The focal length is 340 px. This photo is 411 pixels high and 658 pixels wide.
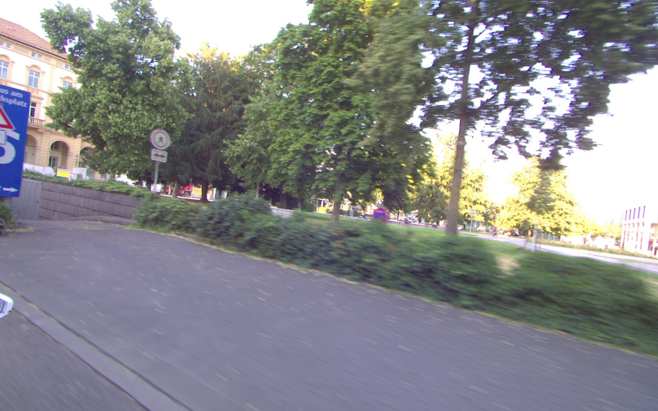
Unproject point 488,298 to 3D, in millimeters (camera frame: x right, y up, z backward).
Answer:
(2602, -1316, -5552)

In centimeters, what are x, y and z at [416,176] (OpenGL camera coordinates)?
(456, 194, -1797)

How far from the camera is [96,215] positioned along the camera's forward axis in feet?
43.4

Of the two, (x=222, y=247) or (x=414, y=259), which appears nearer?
(x=414, y=259)

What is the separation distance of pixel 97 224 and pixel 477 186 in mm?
79640

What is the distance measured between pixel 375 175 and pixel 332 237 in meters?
11.5

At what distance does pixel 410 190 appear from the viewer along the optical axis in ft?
59.4

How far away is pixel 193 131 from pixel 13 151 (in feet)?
74.1

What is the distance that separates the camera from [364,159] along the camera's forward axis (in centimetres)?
1723

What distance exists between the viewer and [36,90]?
154ft

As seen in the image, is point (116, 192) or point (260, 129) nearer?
point (116, 192)

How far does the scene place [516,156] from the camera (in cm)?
1170

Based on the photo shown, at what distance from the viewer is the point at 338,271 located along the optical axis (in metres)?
7.00

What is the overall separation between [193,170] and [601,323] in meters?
29.6

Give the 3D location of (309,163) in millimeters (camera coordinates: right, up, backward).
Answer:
(-1079, 2548, -17312)

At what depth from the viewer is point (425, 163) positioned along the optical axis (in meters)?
17.3

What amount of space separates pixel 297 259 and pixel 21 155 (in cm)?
742

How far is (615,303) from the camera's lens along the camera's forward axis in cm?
493

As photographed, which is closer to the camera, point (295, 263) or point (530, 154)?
point (295, 263)

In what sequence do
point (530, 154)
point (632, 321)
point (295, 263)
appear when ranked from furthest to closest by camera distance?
1. point (530, 154)
2. point (295, 263)
3. point (632, 321)

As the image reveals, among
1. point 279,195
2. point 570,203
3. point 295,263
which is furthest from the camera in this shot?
point 570,203

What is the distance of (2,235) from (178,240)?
11.5ft

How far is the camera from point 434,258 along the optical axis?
5.94 meters
